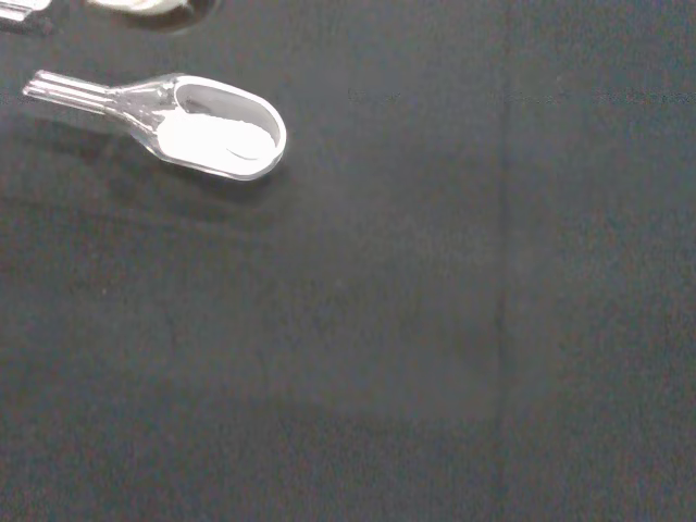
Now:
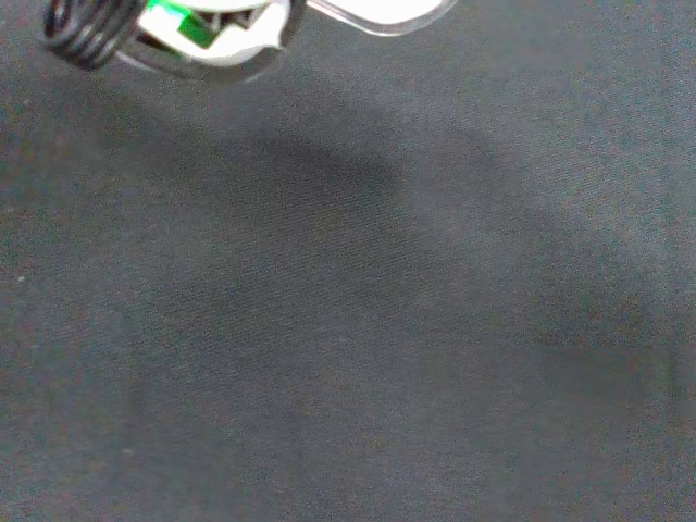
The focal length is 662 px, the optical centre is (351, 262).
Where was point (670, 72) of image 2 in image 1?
[517, 110]
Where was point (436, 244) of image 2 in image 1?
[347, 244]
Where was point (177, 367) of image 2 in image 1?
[193, 328]
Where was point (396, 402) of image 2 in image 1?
[322, 339]
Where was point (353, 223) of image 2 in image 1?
[293, 238]
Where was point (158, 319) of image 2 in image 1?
[180, 303]
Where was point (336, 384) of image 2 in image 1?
[285, 331]
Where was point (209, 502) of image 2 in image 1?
[215, 398]
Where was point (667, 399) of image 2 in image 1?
[501, 325]
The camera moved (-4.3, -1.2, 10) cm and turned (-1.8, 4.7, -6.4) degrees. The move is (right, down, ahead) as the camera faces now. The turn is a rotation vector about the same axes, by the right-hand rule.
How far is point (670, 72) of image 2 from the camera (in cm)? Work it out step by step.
Match in image 1: (517, 110)
Lens distortion: small
Corrected for the turn = (517, 110) rotated by (1.8, -4.7, 6.4) degrees = (478, 107)
Disparity in x = 478 - 670 = -192 px
Pixels from centre = 478 - 351 = 127 px
Depth = (focal length * move right - pixels from centre * move ahead) / disparity = (662 * (-4.3) - 127 * 10) / (-192) = (-2846.6 - 1270) / (-192) = -4116.6 / (-192) = 21.4 cm
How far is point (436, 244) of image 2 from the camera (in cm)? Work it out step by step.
Match in image 1: (347, 244)
Lens distortion: small
Corrected for the turn = (347, 244) rotated by (1.8, -4.7, 6.4) degrees = (296, 220)
Disparity in x = 296 - 436 = -140 px
Pixels from centre = 296 - 351 = -55 px
Depth = (focal length * move right - pixels from centre * move ahead) / disparity = (662 * (-4.3) - (-55) * 10) / (-140) = (-2846.6 - (-550)) / (-140) = -2296.6 / (-140) = 16.4 cm
